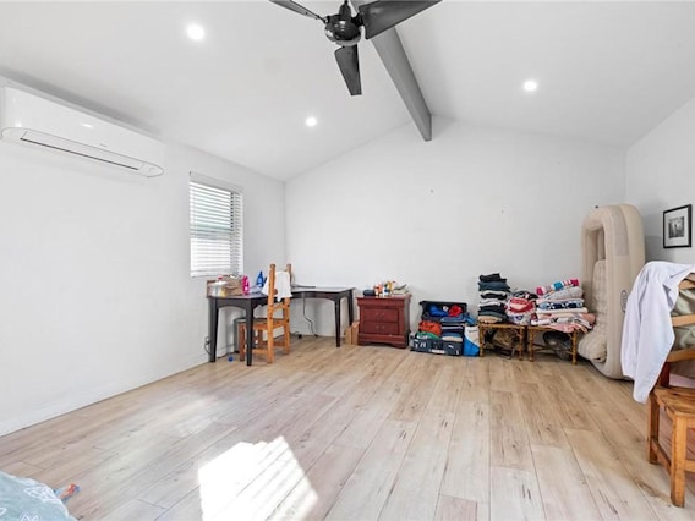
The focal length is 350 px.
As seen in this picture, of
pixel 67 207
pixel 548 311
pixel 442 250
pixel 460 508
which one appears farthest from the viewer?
pixel 442 250

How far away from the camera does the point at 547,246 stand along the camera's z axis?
4397 mm

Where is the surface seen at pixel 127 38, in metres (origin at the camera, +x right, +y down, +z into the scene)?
(-1.48, -1.50, 2.45)

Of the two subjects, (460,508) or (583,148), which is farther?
(583,148)

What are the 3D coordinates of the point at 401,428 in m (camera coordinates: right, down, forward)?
(0.38, 1.17, 2.42)

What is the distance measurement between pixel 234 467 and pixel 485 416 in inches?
69.1

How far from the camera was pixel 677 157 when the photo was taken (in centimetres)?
290

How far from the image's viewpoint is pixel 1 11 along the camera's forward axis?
2.12 meters

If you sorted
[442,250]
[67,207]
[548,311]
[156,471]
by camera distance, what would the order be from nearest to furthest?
[156,471]
[67,207]
[548,311]
[442,250]

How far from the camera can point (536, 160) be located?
445cm

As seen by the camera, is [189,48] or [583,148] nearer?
[189,48]

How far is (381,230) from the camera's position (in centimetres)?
518

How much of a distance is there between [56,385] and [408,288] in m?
3.86

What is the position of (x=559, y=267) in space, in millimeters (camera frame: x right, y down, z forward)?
(2715, 85, 4343)

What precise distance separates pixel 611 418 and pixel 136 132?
176 inches

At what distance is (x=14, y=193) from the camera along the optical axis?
259cm

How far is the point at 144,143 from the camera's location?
325cm

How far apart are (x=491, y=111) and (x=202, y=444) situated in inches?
173

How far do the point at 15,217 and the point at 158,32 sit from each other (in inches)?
64.5

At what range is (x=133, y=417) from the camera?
2.75 m

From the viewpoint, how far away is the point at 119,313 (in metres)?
3.28

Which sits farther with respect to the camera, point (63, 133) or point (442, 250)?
point (442, 250)

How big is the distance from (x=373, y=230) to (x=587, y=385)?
10.5 feet
